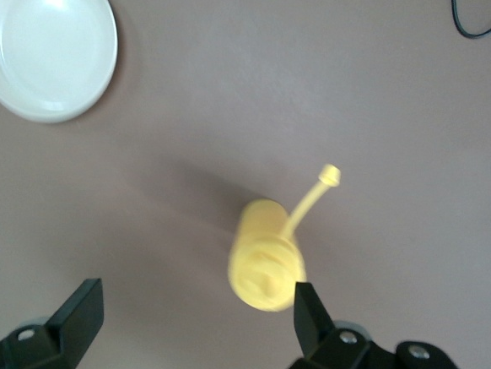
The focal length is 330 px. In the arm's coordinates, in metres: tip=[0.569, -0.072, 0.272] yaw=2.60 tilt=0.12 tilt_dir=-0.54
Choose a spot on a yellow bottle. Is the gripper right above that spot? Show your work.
Yellow bottle: pixel (265, 266)
Going straight down, the gripper lands at: (236, 190)
Error right in the image ≈ 0.034 m
Error up in the image ≈ -0.032 m
Image right, in the arm's axes = (cos(yaw), sin(yaw)) = (cos(2.60), sin(2.60)) = (-0.857, 0.516)
Image up, in the arm's axes = (-sin(yaw), cos(yaw)) = (-0.516, -0.857)
Move = error right × image right + error up × image up = 0.034 × (-0.857, 0.516) + (-0.032) × (-0.516, -0.857) = (-0.013, 0.045) m
Goal = tip + move = (0.569, -0.072) + (-0.013, 0.045) = (0.556, -0.027) m
Length of the move = √((-0.013)² + 0.045²) = 0.047 m
Lined up (within 0.02 m)? 0.047 ≥ 0.02, so no
